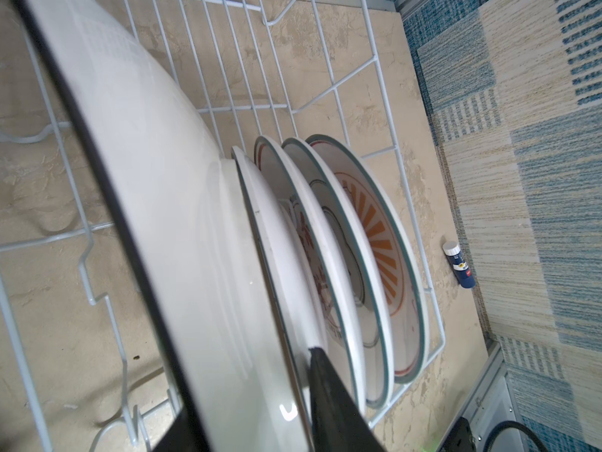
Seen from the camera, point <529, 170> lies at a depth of 514 mm.
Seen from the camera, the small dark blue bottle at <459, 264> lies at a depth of 533 mm.
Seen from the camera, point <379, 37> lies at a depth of 469 mm.
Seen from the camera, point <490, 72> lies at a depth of 505 mm.
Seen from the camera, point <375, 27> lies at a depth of 466 mm.
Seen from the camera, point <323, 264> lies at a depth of 118 mm.
